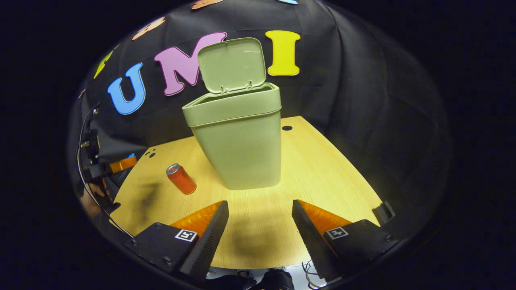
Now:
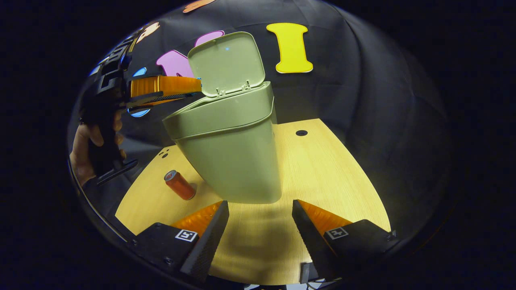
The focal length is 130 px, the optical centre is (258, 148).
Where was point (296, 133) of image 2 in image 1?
[283, 128]
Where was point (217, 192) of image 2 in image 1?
[224, 181]
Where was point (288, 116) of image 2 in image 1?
hidden
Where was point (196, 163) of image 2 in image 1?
[211, 150]
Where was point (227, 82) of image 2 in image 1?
[231, 81]
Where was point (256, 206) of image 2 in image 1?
[261, 190]
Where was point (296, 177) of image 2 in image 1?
[289, 164]
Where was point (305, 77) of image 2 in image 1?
[291, 79]
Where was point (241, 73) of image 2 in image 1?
[244, 74]
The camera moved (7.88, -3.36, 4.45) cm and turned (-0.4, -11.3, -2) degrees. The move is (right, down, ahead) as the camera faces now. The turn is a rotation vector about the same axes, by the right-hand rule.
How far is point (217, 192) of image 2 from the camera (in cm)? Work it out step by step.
Match in image 1: (224, 181)
Lens distortion: too large to triangulate
Depth by eye ~ 31.1 cm
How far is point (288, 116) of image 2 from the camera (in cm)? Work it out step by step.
Match in image 1: hidden, so can't triangulate
Depth by eye ~ 62.6 cm
